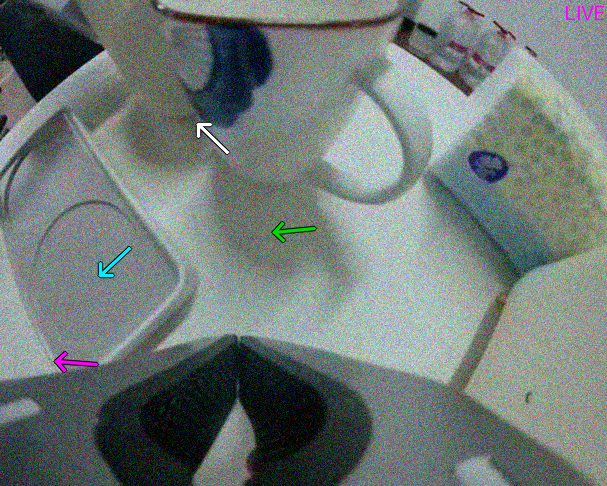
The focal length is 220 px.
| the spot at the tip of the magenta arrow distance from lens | 7 centimeters |
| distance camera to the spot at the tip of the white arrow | 13 centimeters |
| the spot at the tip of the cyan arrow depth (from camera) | 9 centimeters |
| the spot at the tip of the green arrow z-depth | 12 centimeters |
